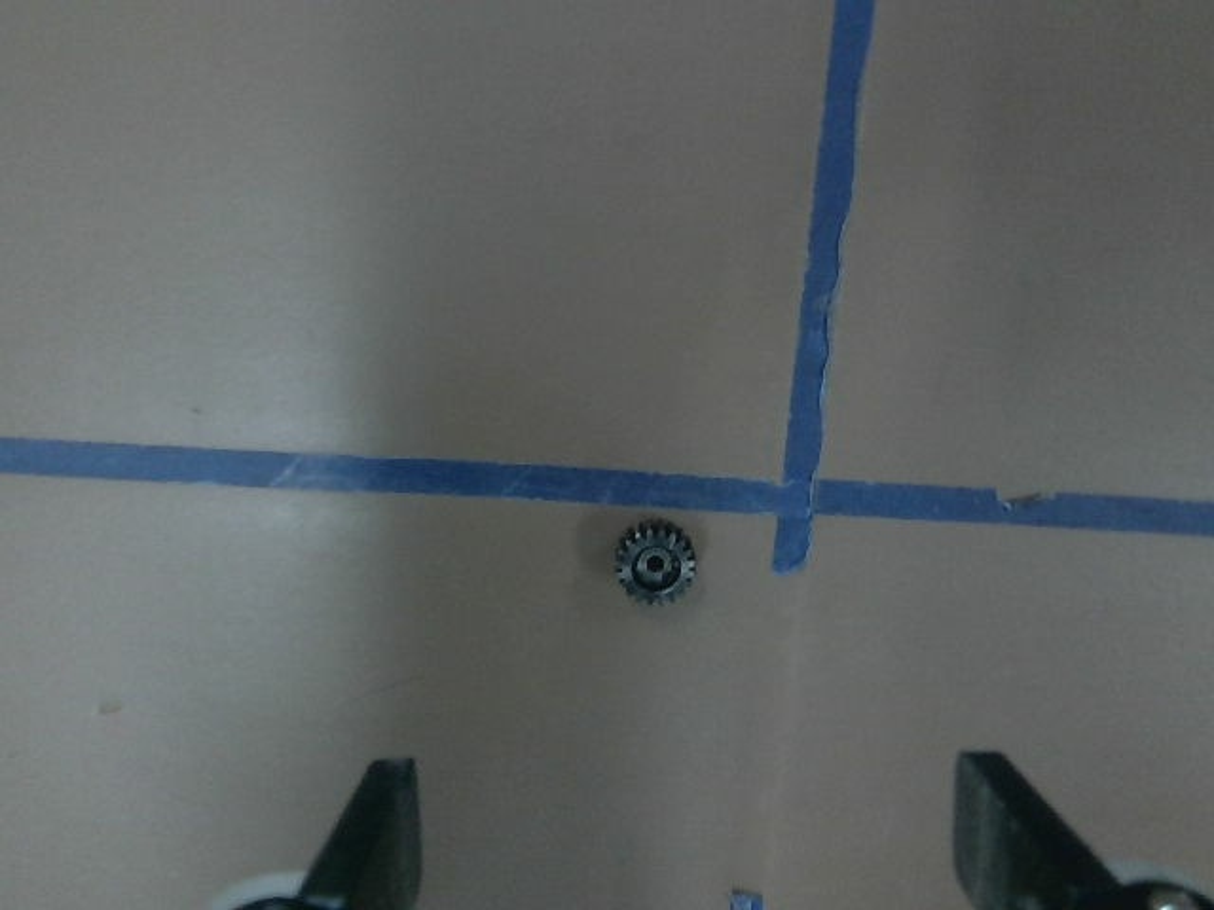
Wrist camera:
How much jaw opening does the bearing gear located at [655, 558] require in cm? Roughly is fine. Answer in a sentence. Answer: The estimated width of the bearing gear located at [655, 558] is 2 cm.
